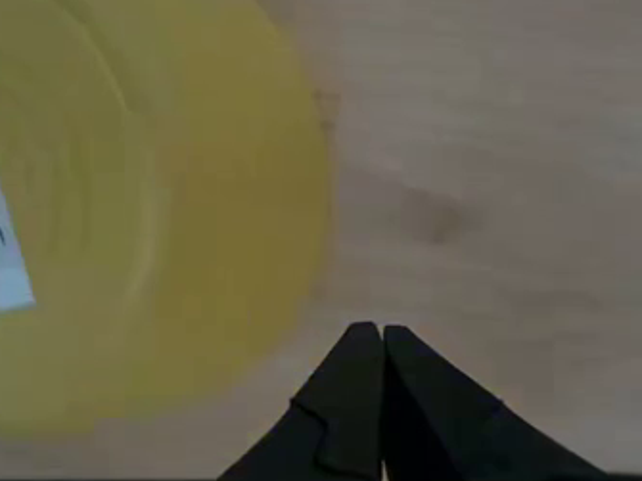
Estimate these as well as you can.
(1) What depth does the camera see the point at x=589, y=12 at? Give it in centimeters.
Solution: 12.5 cm
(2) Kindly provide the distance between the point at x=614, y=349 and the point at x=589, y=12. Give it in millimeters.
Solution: 69 mm
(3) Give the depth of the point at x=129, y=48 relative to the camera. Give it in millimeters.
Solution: 106 mm
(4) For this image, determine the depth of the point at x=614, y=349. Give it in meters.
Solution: 0.131 m
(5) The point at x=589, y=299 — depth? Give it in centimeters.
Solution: 13.1 cm
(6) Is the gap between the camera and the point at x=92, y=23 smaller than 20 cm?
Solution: yes
